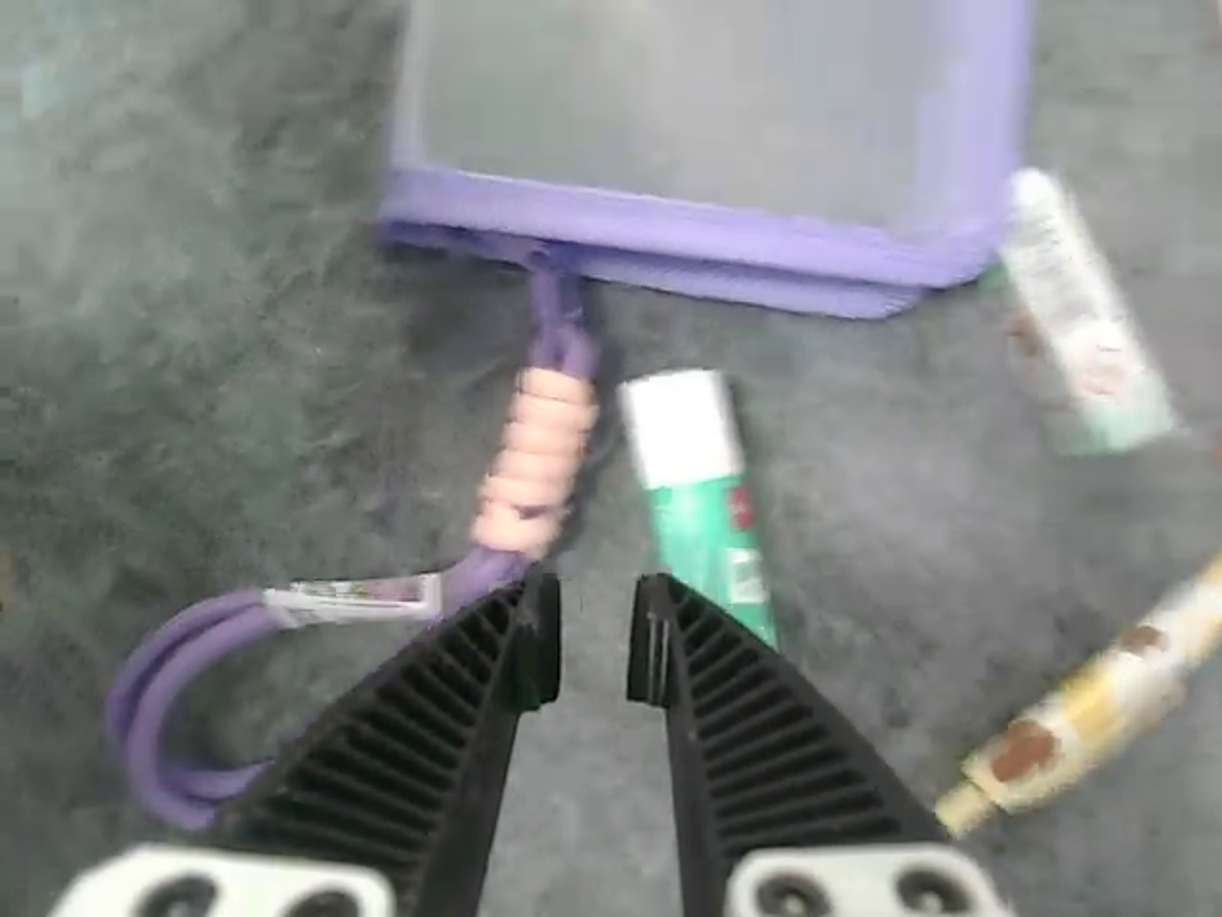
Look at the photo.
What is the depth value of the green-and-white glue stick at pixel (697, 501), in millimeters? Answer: 168 mm.
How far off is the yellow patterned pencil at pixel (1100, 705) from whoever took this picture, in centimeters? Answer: 17.9 cm.
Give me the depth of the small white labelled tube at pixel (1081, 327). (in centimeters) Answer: 17.5 cm.
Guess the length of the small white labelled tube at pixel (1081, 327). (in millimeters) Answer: 54 mm.
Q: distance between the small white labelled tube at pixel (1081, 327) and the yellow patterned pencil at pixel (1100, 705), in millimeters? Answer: 78 mm.
